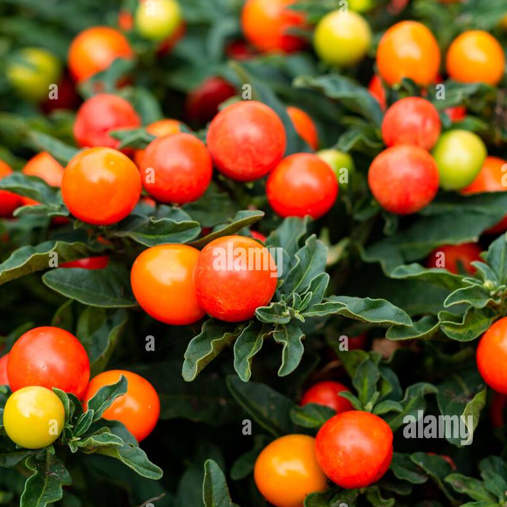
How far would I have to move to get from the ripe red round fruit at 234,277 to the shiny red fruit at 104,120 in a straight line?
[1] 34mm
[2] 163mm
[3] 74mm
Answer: [3] 74mm
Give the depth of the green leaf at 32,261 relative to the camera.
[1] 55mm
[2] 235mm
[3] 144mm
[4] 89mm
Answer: [2] 235mm
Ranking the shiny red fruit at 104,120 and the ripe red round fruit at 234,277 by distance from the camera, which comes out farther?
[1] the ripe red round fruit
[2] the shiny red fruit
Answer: [2] the shiny red fruit
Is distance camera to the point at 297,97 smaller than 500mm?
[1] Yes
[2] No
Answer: [1] Yes
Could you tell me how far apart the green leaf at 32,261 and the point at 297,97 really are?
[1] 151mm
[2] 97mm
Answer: [2] 97mm
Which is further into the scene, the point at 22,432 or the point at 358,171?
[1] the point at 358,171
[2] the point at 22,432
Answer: [1] the point at 358,171
